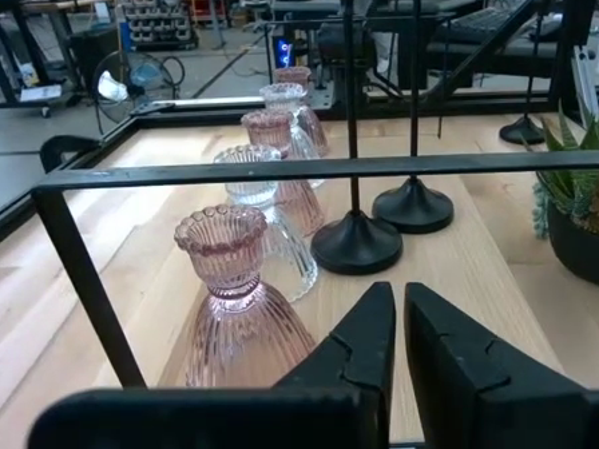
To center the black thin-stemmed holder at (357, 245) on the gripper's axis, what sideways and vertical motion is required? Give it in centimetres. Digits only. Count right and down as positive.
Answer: (-1, 9)
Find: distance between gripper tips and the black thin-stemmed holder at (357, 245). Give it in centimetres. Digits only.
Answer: 26
